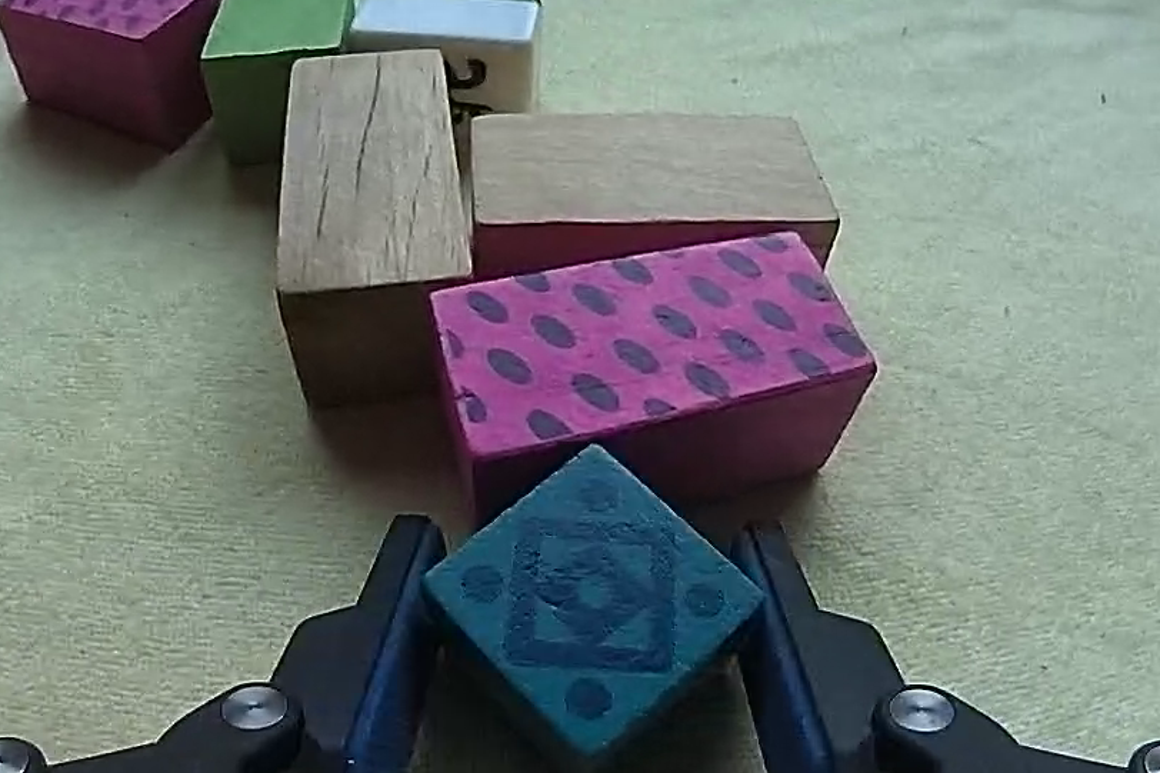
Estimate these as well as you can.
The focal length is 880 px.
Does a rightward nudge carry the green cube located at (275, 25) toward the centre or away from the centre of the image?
Toward the centre
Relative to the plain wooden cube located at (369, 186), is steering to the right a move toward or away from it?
Away from
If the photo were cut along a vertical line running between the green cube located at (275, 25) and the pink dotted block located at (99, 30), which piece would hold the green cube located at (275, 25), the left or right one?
Right
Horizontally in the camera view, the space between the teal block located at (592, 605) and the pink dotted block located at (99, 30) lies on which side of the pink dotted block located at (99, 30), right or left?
Right
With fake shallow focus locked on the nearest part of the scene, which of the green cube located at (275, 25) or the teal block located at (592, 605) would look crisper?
The teal block
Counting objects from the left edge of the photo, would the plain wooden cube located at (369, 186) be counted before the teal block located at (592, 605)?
Yes
